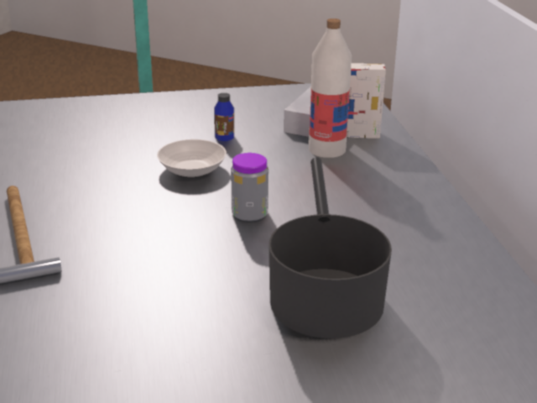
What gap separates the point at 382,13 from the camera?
415.0 cm

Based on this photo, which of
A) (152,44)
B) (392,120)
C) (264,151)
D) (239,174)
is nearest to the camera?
(239,174)

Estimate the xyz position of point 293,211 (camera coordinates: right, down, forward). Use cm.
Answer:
(5.1, 2.0, 161.0)

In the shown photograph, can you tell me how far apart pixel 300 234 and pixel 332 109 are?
486 mm

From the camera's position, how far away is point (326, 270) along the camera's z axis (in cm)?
141.5

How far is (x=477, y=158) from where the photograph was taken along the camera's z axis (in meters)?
1.793

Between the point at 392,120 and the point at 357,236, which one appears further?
the point at 392,120

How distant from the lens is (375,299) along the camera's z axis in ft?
4.109

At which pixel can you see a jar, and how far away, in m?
(249, 186), 1.527 m

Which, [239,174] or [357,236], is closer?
[357,236]

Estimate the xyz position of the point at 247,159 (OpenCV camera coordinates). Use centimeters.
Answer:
(-4.0, -8.1, 153.9)

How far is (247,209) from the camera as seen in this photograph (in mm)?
1552

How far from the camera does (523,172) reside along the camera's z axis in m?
1.592

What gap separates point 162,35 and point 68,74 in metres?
0.626

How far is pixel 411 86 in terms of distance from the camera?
7.117 ft

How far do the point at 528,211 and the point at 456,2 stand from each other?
0.552 metres

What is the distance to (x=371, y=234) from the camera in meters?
1.344

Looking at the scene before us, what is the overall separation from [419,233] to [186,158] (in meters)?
0.574

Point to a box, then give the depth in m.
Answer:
[366,100], 1.879 m
